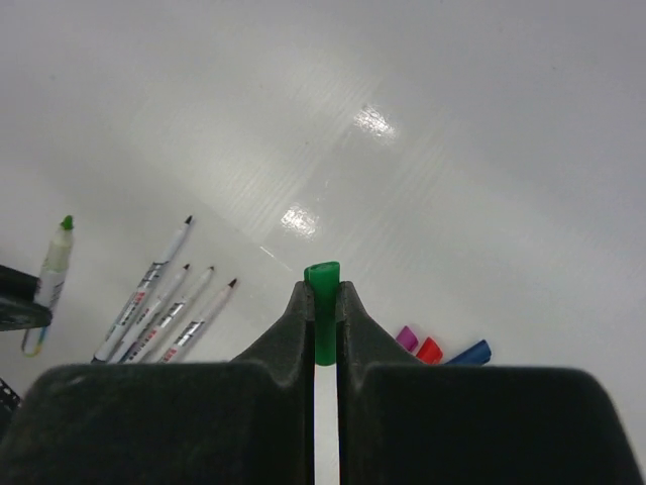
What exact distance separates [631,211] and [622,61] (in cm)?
10.6

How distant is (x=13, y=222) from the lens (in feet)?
1.08

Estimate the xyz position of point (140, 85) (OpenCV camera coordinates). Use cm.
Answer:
(-15.6, -13.4, 32.4)

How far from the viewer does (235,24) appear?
0.32m

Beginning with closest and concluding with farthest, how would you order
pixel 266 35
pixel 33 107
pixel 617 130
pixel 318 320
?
pixel 318 320
pixel 617 130
pixel 266 35
pixel 33 107

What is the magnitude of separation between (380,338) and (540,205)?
0.23 metres

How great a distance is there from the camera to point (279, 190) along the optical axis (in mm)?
298

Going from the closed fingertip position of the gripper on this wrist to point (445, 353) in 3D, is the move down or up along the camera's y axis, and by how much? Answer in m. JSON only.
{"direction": "down", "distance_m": 0.056}

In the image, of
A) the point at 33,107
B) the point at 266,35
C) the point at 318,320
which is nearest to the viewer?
the point at 318,320

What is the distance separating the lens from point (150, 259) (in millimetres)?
307

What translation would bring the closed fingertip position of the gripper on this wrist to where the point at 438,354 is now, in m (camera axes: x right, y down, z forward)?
(0.073, 0.055, 0.113)

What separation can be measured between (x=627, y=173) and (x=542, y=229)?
67 millimetres

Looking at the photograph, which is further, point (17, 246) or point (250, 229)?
point (17, 246)

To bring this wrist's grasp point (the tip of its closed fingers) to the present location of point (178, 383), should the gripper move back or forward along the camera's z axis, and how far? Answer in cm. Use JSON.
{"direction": "back", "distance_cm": 11.6}

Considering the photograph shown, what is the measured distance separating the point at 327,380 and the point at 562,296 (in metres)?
0.20

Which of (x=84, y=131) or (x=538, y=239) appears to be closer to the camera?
(x=538, y=239)

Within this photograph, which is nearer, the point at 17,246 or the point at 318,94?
the point at 318,94

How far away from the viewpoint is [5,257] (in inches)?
12.87

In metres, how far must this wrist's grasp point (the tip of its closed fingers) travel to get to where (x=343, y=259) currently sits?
0.14

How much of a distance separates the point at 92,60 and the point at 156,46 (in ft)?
0.20

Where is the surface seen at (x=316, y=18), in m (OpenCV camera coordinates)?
(-0.010, -0.179, 0.308)

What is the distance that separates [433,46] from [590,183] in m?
0.15

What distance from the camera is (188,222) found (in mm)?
302

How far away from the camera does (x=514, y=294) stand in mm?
266

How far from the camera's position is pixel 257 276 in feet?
0.96

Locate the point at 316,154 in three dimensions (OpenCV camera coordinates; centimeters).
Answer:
(-1.0, -7.0, 29.6)

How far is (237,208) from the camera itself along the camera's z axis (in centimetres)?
30.1
